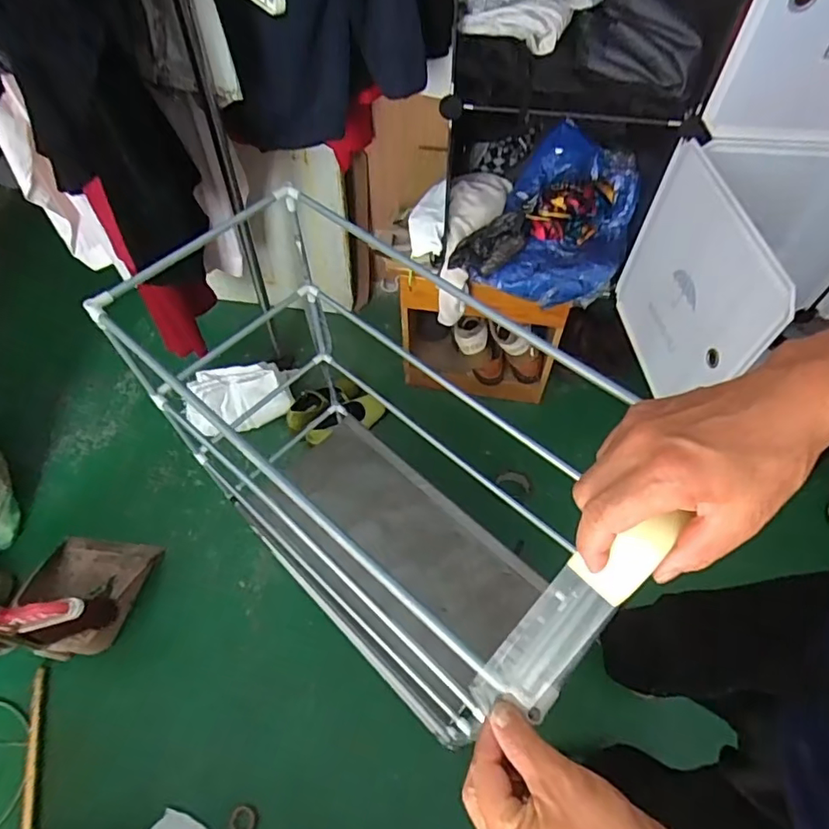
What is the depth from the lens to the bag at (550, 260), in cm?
107.0
